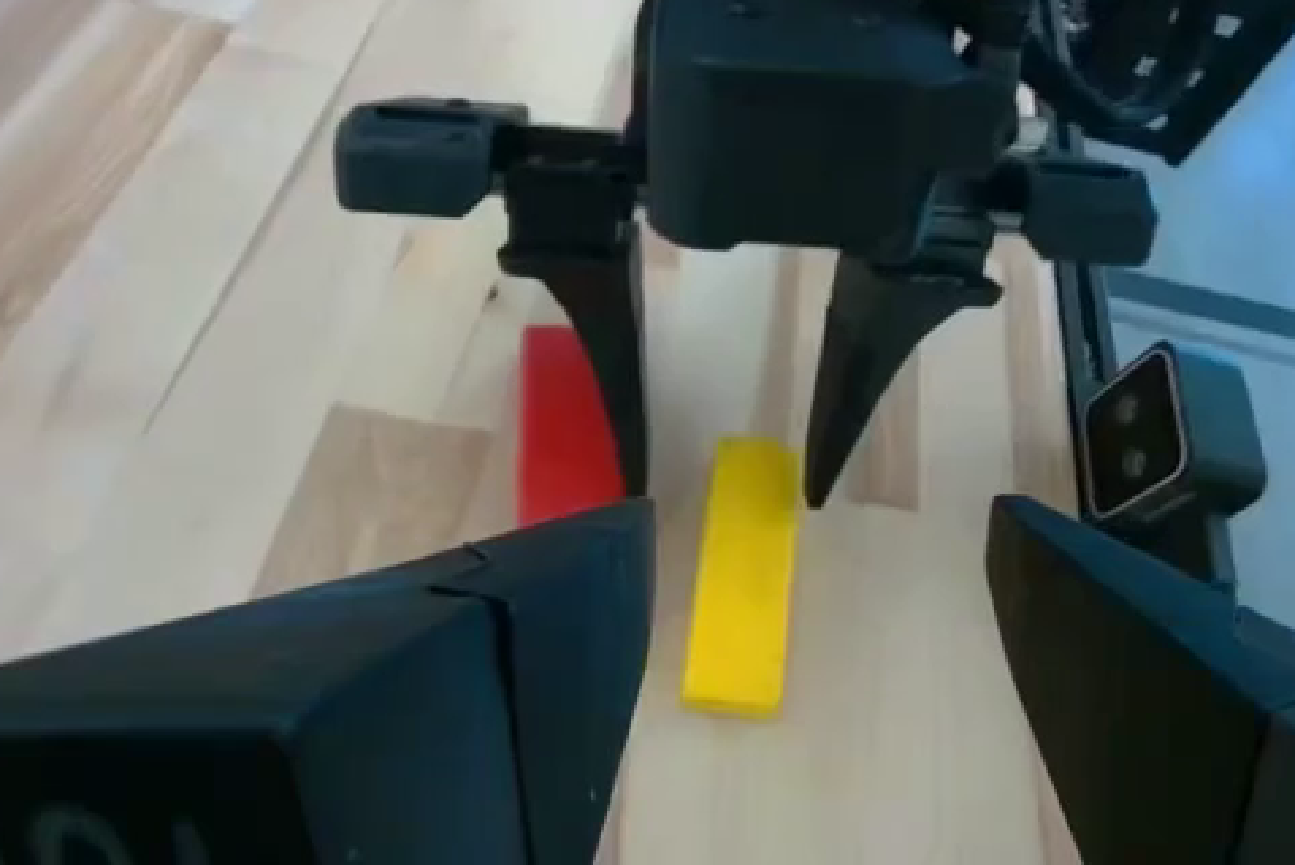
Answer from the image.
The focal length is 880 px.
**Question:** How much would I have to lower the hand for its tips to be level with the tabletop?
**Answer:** 13.7 cm

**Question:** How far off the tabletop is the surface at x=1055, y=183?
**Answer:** 11.1 cm

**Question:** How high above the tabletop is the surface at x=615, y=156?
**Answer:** 9.2 cm

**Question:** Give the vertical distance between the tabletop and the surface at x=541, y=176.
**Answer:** 9.2 cm

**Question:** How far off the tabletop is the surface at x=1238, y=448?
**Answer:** 5.9 cm

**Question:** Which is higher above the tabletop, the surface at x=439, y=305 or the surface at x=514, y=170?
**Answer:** the surface at x=514, y=170

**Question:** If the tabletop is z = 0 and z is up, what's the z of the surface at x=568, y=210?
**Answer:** 8.7 cm

